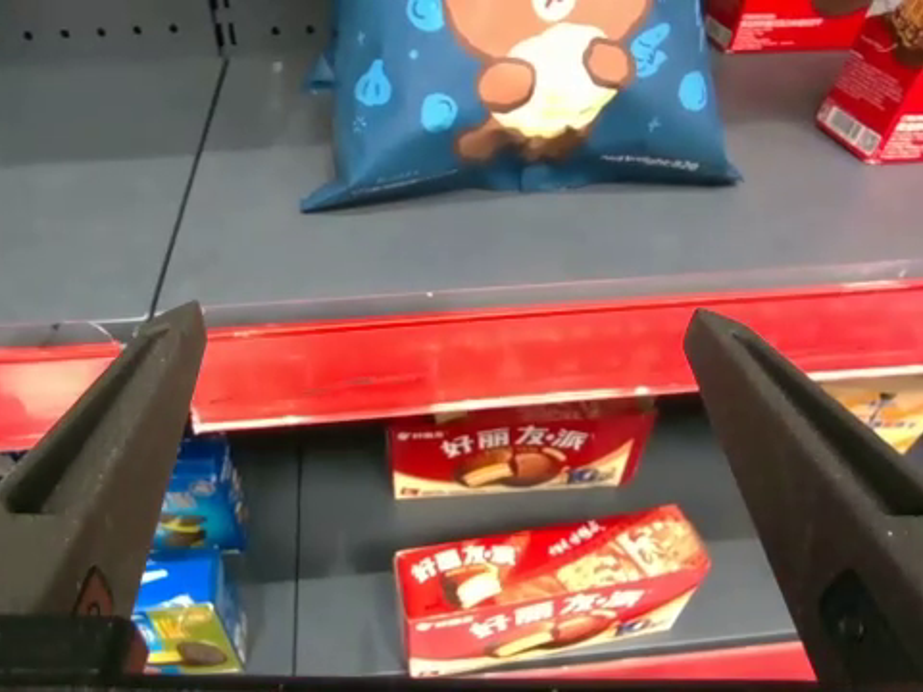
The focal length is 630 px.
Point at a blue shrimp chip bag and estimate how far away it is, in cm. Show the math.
Position in the image: (508, 95)
Edges: (334, 106), (710, 81)
Apparent span = √((710 - 334)² + (106 - 81)²) = 377 px
Real span ≈ 17.0 cm
Depth = focal length · real span / apparent span = 630 · 17.0 / 377 = 28.4 cm
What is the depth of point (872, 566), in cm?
7.4
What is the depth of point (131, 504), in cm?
9.0
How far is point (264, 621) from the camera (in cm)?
58.6
